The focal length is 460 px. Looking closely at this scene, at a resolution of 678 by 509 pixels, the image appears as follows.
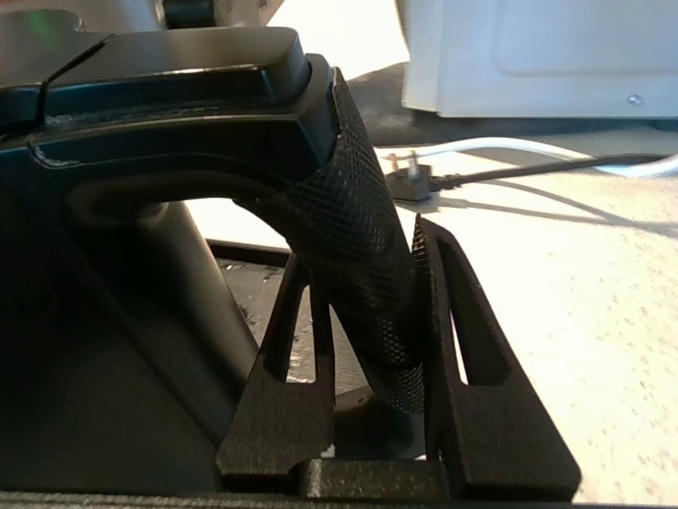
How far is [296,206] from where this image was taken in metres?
0.078

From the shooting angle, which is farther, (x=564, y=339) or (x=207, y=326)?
(x=564, y=339)

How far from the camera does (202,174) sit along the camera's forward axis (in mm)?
74

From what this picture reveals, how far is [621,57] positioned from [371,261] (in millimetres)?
368

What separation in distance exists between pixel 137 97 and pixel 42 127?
1.7 centimetres

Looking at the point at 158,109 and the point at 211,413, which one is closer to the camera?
the point at 158,109

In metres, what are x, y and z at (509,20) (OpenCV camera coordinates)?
(0.128, -0.176, 0.342)

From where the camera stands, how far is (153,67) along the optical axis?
2.70 inches

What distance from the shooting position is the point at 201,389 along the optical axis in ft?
0.378

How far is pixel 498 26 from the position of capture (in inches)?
13.67

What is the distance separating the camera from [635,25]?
1.082 ft

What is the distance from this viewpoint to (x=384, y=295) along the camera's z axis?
9.6 centimetres

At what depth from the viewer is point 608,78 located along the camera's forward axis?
1.195 ft

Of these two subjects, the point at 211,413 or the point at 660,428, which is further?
the point at 660,428

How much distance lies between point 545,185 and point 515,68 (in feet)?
0.322

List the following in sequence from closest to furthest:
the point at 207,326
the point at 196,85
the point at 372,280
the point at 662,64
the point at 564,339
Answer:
the point at 196,85
the point at 372,280
the point at 207,326
the point at 564,339
the point at 662,64

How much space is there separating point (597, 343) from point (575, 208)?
11.9 centimetres

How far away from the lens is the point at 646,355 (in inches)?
10.22

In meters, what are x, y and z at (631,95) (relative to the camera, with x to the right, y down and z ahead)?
(0.239, -0.130, 0.372)

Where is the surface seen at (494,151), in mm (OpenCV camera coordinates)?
(133, -88, 392)

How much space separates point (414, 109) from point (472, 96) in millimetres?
55

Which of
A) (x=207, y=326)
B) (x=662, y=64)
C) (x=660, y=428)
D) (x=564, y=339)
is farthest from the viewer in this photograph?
(x=662, y=64)

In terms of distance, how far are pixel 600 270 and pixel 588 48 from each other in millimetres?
175
